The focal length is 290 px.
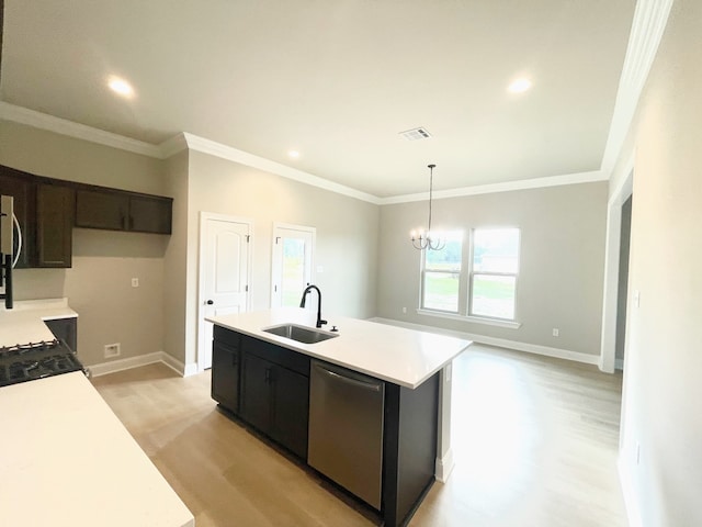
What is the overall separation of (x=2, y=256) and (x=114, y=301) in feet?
6.94

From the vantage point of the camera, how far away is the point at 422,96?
2574mm

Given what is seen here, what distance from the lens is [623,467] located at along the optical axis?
209 centimetres

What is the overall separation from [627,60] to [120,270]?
5.29m

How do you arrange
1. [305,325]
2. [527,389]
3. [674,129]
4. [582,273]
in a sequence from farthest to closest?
[582,273]
[527,389]
[305,325]
[674,129]

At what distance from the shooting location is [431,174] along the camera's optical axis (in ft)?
16.0

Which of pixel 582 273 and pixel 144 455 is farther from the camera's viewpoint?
pixel 582 273

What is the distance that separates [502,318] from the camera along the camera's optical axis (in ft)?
17.4

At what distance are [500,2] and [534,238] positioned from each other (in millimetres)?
4150

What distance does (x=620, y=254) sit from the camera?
4242 millimetres

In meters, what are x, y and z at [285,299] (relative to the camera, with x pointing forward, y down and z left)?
(4.87, 0.59, 1.08)

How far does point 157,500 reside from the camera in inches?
28.1

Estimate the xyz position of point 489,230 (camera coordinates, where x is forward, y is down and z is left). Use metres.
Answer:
(5.48, -0.62, -2.58)

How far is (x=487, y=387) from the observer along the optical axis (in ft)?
11.8

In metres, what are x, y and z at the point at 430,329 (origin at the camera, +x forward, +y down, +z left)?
(6.10, 1.37, -1.65)

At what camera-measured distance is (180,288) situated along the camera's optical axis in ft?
12.2

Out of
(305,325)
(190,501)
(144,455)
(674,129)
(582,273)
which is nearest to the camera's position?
(144,455)

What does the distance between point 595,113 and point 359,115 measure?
2.21 m

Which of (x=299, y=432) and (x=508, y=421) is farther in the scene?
(x=508, y=421)

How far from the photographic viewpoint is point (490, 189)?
5371mm

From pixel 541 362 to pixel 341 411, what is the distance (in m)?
4.00

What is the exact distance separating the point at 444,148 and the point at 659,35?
2.18 meters
